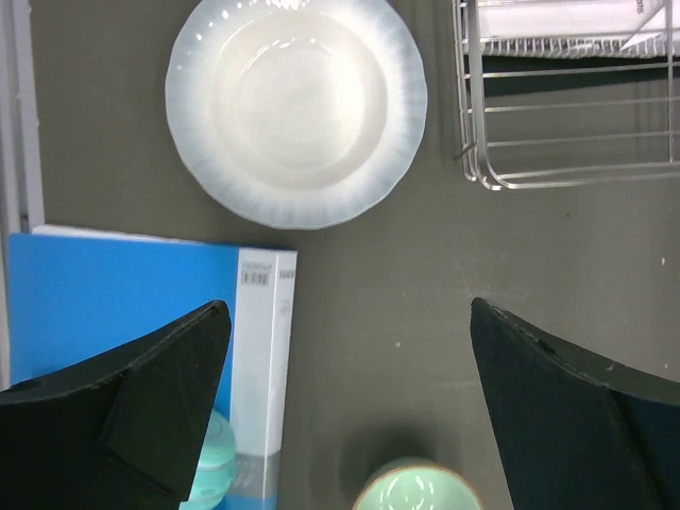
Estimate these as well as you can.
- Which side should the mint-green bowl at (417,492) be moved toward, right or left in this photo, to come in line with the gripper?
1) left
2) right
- 1)
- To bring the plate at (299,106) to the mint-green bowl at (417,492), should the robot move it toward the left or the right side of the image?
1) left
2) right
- 2)
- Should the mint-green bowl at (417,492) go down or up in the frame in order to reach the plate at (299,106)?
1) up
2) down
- 1)
